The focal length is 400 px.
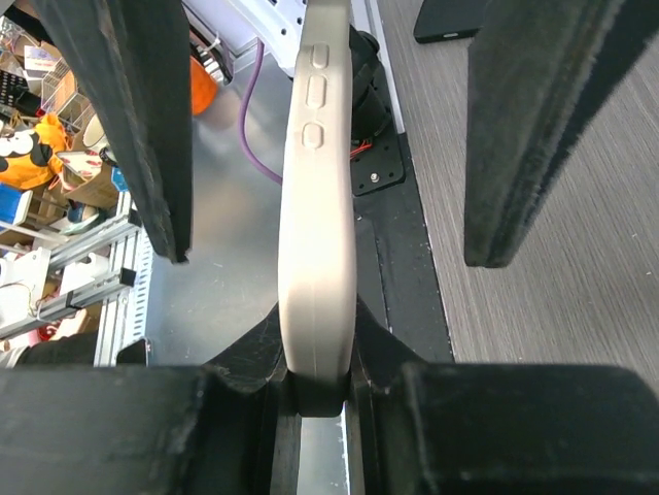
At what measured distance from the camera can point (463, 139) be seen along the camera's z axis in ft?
1.497

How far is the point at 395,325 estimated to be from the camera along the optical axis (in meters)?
0.425

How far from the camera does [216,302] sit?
0.571 metres

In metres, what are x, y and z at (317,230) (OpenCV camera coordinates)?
(-0.002, -0.003, 0.064)

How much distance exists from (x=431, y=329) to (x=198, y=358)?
329 millimetres

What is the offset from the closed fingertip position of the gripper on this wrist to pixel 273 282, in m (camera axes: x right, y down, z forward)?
(-0.073, 0.028, 0.380)

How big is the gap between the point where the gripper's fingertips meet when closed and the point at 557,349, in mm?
286

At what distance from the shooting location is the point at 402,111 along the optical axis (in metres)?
0.515

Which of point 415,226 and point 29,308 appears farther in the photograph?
point 29,308

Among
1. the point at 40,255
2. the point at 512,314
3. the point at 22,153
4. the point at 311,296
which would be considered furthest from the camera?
the point at 22,153

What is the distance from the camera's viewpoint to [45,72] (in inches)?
98.91

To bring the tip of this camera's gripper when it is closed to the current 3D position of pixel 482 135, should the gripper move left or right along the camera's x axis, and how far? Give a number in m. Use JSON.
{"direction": "right", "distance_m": 0.040}

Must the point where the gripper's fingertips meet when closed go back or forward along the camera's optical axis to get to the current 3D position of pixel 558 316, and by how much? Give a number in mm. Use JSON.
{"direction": "forward", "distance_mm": 202}

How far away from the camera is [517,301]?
373mm

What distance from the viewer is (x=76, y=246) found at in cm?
79.1

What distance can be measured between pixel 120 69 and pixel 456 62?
510 millimetres

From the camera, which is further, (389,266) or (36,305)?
(36,305)

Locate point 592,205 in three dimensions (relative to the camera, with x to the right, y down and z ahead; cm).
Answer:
(24.0, -3.8, 36.6)

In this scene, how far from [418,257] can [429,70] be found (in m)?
0.250

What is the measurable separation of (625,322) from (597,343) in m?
0.028

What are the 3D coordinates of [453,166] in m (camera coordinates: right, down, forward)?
(0.138, -0.090, 0.453)

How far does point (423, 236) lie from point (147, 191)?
385 millimetres

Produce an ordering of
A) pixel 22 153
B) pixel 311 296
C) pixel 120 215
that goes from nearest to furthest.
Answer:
pixel 311 296 < pixel 120 215 < pixel 22 153

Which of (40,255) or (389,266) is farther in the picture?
(40,255)

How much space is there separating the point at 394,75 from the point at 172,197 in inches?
20.39

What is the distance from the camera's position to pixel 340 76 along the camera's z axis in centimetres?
8.6

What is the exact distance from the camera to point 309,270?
61 millimetres
